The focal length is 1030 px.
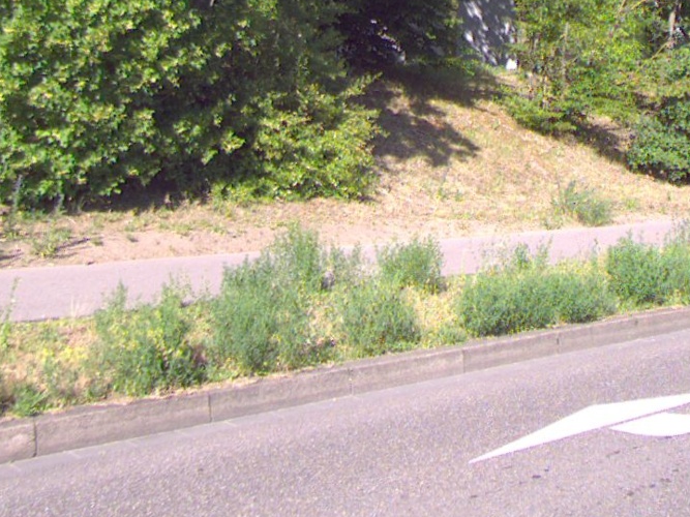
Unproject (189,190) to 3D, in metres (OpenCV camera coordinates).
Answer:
(-1.81, -0.77, 12.04)

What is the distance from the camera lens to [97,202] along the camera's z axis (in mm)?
11109

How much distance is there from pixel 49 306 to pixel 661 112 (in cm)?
1385

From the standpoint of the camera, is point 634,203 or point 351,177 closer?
point 351,177

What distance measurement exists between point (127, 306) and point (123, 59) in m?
3.47

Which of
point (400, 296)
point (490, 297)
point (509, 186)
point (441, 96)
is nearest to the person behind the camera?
point (490, 297)

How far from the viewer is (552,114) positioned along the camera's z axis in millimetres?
18417

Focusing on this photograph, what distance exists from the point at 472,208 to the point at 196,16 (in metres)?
4.67

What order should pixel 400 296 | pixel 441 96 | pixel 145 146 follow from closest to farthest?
1. pixel 400 296
2. pixel 145 146
3. pixel 441 96

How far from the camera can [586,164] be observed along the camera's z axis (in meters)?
17.4

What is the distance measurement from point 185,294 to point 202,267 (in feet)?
4.29

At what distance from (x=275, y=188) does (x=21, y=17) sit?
3.98m

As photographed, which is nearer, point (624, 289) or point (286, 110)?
point (624, 289)

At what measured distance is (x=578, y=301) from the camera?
792 centimetres

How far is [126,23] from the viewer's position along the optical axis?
394 inches

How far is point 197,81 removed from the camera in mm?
11922

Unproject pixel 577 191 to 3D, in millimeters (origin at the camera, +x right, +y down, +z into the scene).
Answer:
(3485, -971, 15282)

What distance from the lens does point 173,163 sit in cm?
1164

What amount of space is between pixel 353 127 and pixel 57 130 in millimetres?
4238

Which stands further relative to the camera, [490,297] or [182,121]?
[182,121]

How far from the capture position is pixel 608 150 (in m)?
18.5

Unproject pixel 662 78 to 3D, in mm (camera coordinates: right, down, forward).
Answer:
(5535, -3008, 17562)

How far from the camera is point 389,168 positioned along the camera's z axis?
14.7m
